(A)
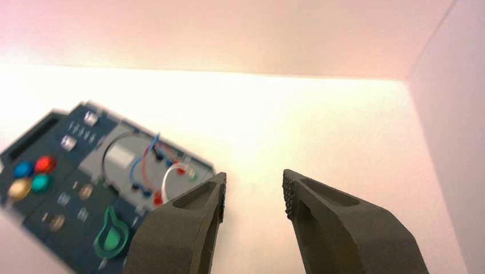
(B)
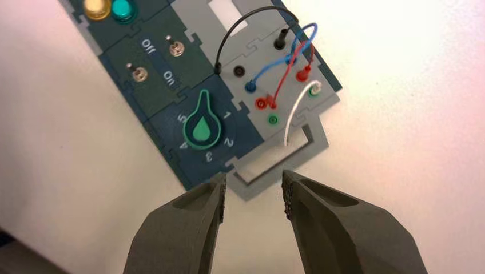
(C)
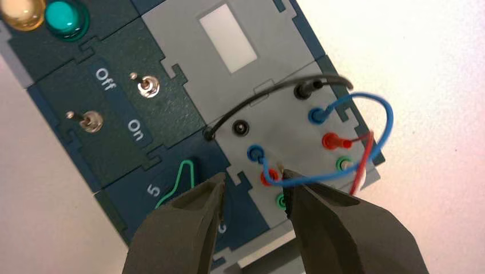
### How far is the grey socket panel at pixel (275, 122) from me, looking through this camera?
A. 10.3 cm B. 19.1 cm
B.

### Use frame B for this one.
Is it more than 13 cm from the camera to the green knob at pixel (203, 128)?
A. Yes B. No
A.

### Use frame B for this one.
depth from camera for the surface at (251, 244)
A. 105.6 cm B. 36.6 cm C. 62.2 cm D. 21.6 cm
B.

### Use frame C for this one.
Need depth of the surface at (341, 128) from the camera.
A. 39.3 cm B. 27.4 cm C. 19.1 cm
C.

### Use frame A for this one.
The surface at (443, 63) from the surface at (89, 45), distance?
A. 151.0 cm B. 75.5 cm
B.

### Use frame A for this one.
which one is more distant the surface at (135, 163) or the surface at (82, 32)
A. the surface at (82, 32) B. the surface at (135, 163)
A.

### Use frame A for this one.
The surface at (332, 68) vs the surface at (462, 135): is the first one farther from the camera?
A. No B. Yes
B.

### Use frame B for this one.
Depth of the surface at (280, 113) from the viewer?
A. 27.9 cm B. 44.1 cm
A.

